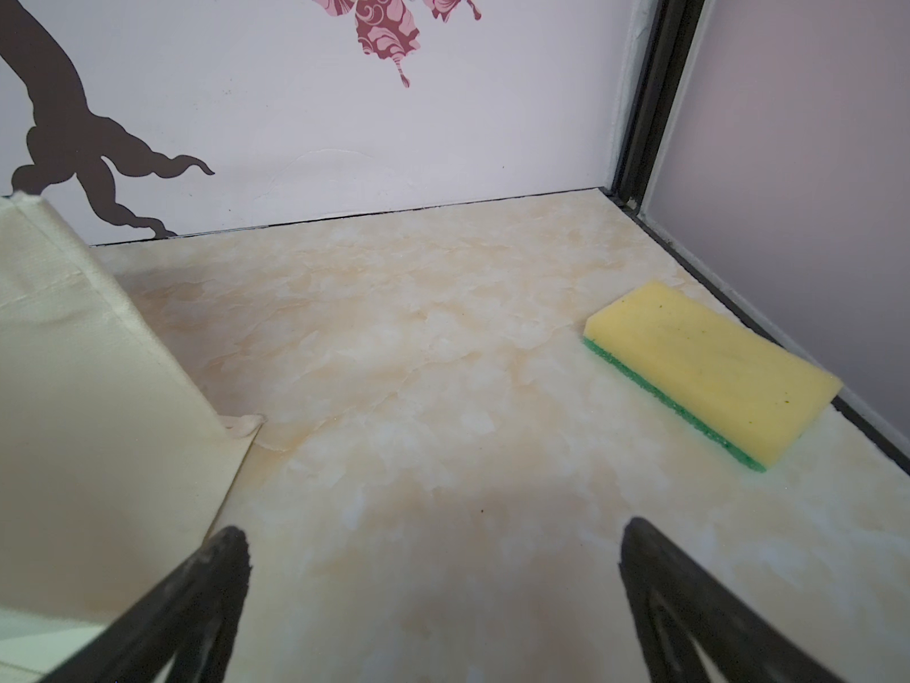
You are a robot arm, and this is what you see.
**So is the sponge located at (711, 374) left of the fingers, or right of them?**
right

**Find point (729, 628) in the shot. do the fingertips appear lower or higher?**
higher

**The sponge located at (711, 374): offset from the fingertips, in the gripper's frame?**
16.0 centimetres right / 3.4 centimetres down / 12.7 centimetres forward

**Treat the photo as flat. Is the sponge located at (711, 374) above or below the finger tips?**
above

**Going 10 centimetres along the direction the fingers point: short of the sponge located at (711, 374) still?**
yes

